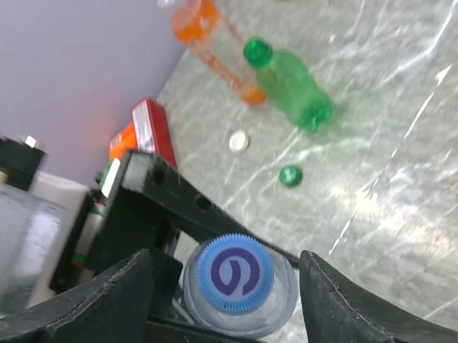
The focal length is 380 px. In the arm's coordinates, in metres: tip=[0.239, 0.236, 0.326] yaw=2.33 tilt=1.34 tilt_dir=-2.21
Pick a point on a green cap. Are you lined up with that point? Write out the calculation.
Green cap: at (257, 50)
Where the gripper would land if lowered straight down: (223, 260)
Gap right in the picture ≈ -0.079 m (measured in the arm's xy plane; from this camera angle, the point appears right of the landing spot)
Gap up in the picture ≈ 0.282 m
Picture right, in the arm's axes = (cos(yaw), sin(yaw)) = (cos(2.33), sin(2.33)) = (-0.688, 0.725)
Picture up, in the arm's axes = (-sin(yaw), cos(yaw)) = (-0.725, -0.688)
Move = gap right × picture right + gap up × picture up = -0.079 × (-0.688, 0.725) + 0.282 × (-0.725, -0.688) = (-0.150, -0.251) m
Target = tip + move = (0.239, 0.236) + (-0.150, -0.251) = (0.089, -0.015) m
Length of the move = √((-0.150)² + (-0.251)²) = 0.292 m
Lined up (within 0.02 m)? 0.292 ≥ 0.02, so no
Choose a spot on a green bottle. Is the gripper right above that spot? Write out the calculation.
Green bottle: at (287, 81)
Where the gripper would land if lowered straight down: (223, 260)
Gap right in the picture ≈ -0.070 m (measured in the arm's xy plane; from this camera angle, the point appears right of the landing spot)
Gap up in the picture ≈ 0.268 m
Picture right, in the arm's axes = (cos(yaw), sin(yaw)) = (cos(2.33), sin(2.33)) = (-0.688, 0.725)
Picture up, in the arm's axes = (-sin(yaw), cos(yaw)) = (-0.725, -0.688)
Move = gap right × picture right + gap up × picture up = -0.070 × (-0.688, 0.725) + 0.268 × (-0.725, -0.688) = (-0.146, -0.235) m
Target = tip + move = (0.239, 0.236) + (-0.146, -0.235) = (0.093, 0.001) m
Length of the move = √((-0.146)² + (-0.235)²) = 0.277 m
Lined up (within 0.02 m)? 0.277 ≥ 0.02, so no
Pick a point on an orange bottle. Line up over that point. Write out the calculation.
Orange bottle: at (201, 26)
Where the gripper would land if lowered straight down: (223, 260)
Gap right in the picture ≈ -0.147 m
Gap up in the picture ≈ 0.351 m
Picture right, in the arm's axes = (cos(yaw), sin(yaw)) = (cos(2.33), sin(2.33)) = (-0.688, 0.725)
Picture up, in the arm's axes = (-sin(yaw), cos(yaw)) = (-0.725, -0.688)
Move = gap right × picture right + gap up × picture up = -0.147 × (-0.688, 0.725) + 0.351 × (-0.725, -0.688) = (-0.153, -0.348) m
Target = tip + move = (0.239, 0.236) + (-0.153, -0.348) = (0.086, -0.112) m
Length of the move = √((-0.153)² + (-0.348)²) = 0.380 m
Lined up before moving (within 0.02 m)? 0.380 ≥ 0.02, so no
